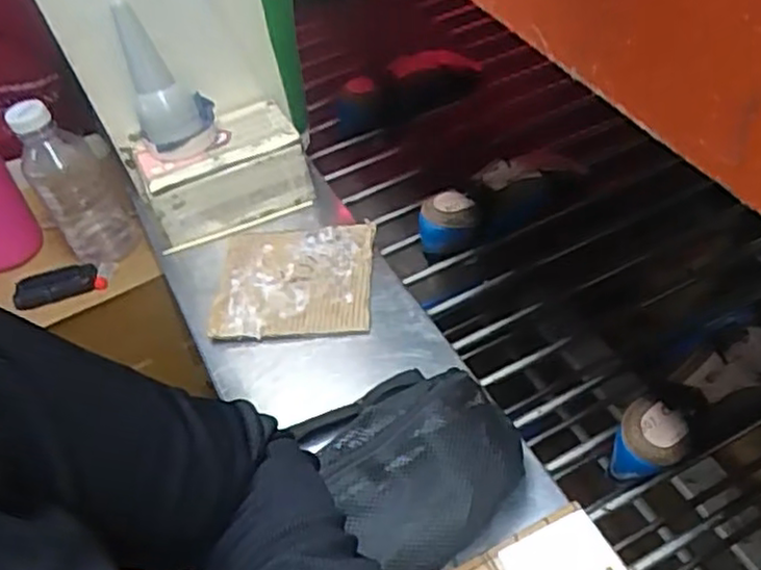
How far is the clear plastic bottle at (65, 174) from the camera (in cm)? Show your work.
Edges: (25, 99), (121, 261)
Physical span ≈ 25.8 cm
Apparent span = √((121 − 25)² + (261 − 99)²) = 188 px
Focal length ≈ 700 px
Distance from the camera = focal length × physical span ÷ apparent span = 700 × 25.8 ÷ 188 = 96.1 cm
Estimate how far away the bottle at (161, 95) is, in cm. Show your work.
Edges: (124, 0), (193, 160)
Physical span ≈ 20.2 cm
Apparent span = √((193 − 124)² + (160 − 0)²) = 174 px
Distance from the camera = focal length × physical span ÷ apparent span = 700 × 20.2 ÷ 174 = 81.3 cm
